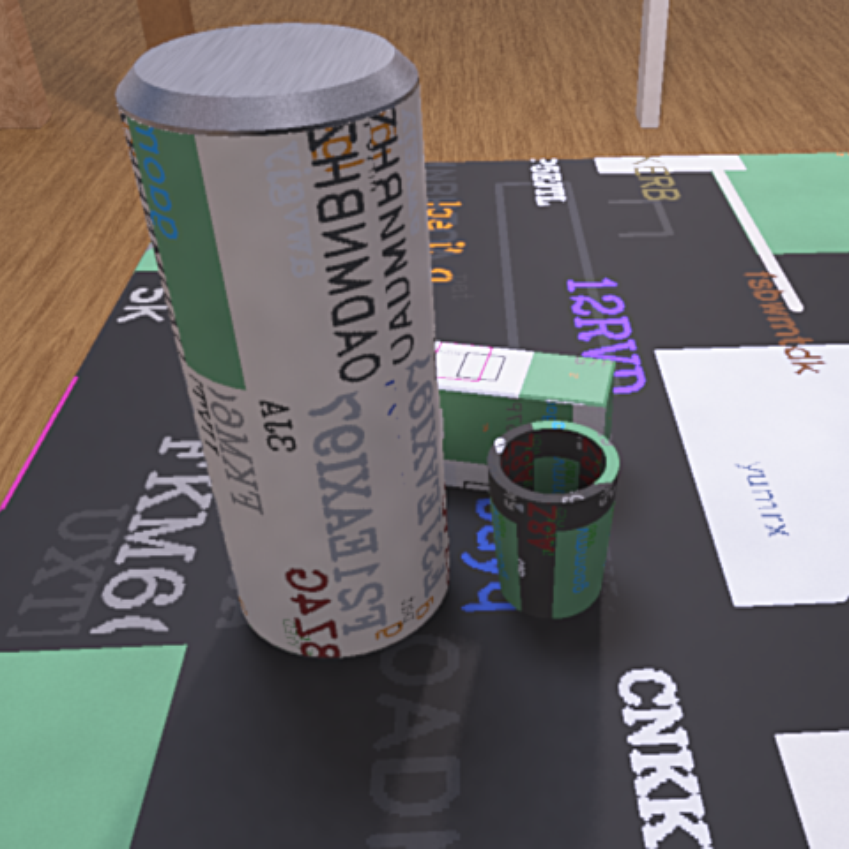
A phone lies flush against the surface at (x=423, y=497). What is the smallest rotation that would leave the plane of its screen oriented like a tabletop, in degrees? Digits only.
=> 90
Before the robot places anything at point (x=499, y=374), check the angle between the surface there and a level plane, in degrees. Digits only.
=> 0
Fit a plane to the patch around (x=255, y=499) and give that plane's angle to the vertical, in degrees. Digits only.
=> 0
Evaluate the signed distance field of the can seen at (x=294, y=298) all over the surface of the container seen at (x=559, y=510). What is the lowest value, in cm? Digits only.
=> 1.0
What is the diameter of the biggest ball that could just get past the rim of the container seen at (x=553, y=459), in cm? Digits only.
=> 2.6
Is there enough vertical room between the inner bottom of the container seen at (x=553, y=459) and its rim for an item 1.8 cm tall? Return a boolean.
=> true
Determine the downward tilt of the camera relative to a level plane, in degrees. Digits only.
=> 36
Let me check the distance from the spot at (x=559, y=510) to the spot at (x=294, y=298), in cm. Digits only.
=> 8.0
